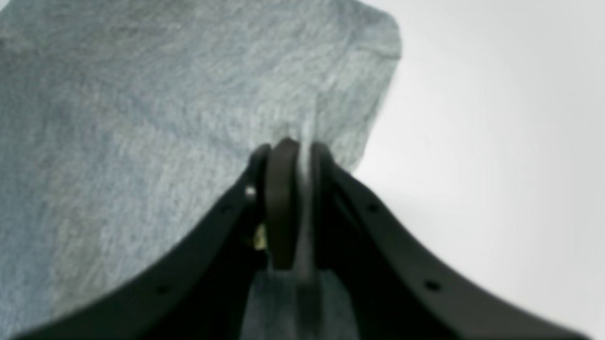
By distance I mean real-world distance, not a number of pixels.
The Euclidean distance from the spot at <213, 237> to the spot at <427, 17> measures 15.9 cm.
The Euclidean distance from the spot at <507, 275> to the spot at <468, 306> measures 9.3 cm.
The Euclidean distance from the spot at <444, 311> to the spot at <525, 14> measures 16.8 cm.
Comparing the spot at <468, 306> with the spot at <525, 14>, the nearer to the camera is the spot at <468, 306>.
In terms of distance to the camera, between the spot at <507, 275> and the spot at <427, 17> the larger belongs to the spot at <427, 17>.
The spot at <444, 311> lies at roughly 5.1 cm from the camera.
